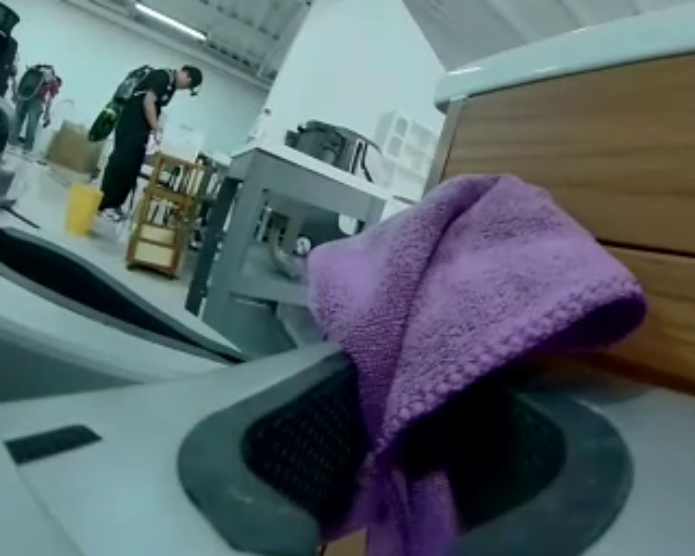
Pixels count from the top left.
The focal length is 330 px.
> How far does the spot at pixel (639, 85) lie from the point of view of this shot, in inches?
~2.9 inches
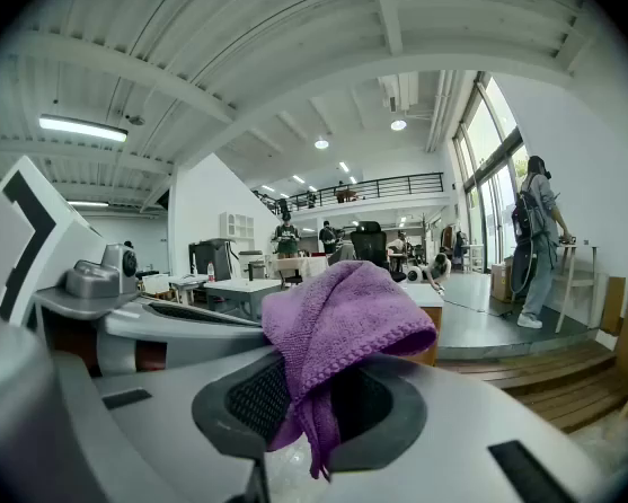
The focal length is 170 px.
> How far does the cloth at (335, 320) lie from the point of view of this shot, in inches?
~3.4 inches
